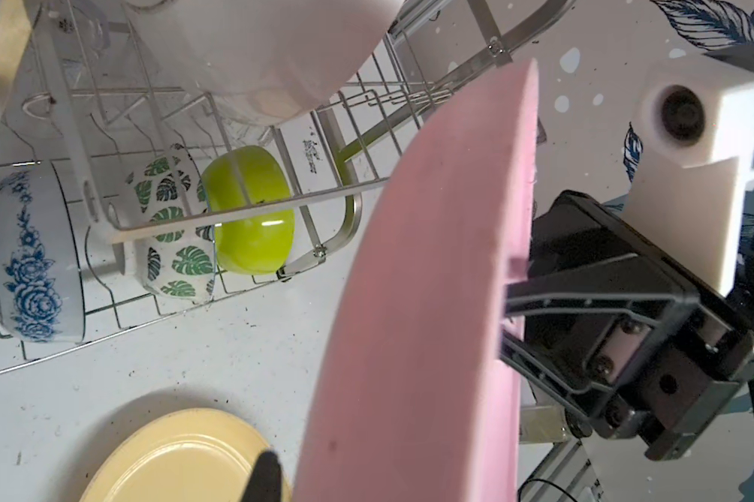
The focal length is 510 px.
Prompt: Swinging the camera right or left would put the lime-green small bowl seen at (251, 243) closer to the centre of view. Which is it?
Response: left

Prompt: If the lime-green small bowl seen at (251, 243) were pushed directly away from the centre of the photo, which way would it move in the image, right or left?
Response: left

